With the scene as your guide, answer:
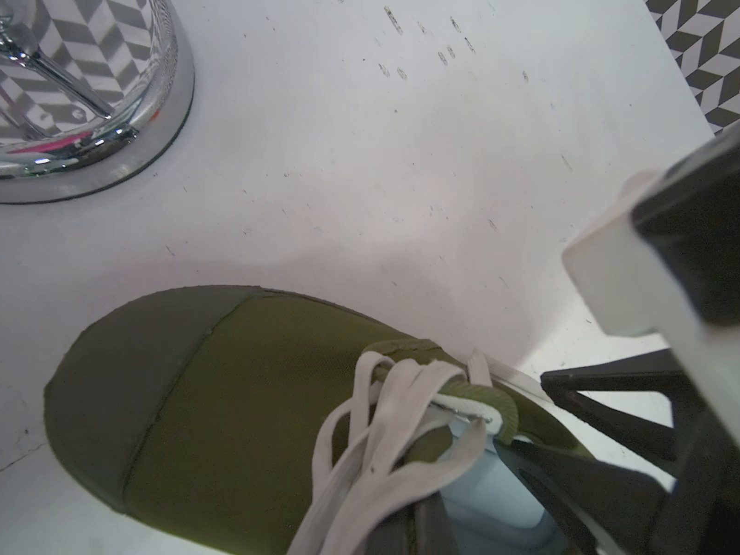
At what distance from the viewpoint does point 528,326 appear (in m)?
0.224

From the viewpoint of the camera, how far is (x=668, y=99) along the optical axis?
346mm

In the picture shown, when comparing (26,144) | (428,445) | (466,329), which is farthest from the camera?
(466,329)

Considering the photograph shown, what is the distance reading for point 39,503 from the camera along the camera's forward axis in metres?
0.137

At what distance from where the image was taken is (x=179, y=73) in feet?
0.604

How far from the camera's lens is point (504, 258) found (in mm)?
232

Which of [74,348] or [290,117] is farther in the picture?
[290,117]

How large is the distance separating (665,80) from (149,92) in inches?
20.08

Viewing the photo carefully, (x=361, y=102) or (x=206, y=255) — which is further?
(x=361, y=102)

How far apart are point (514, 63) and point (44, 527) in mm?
416

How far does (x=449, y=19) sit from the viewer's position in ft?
0.886

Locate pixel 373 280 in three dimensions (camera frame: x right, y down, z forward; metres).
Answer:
(0.003, 0.002, 0.200)

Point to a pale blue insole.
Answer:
[490,499]

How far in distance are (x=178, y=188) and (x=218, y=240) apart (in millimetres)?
34

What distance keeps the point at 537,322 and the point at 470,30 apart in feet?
0.790

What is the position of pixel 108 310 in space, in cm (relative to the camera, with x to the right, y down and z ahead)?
(-12.8, 1.6, 16.0)

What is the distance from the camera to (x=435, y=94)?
9.76 inches

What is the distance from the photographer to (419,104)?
24.1 cm
